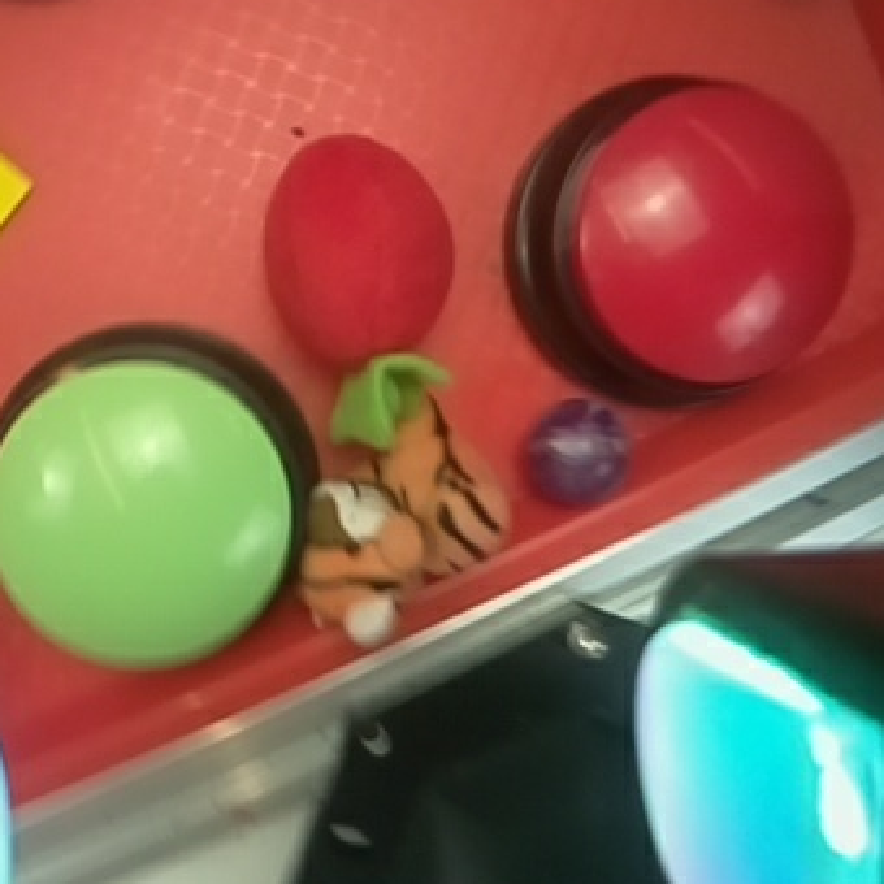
If the large glossy red dome button @ 713,245 were slid straight up to the top edge of the photo, would it still be in the left half?
=> no
Which way should the large glossy red dome button @ 713,245 be pushed to move it toward the nearest side edge of the photo, right or left?
=> right
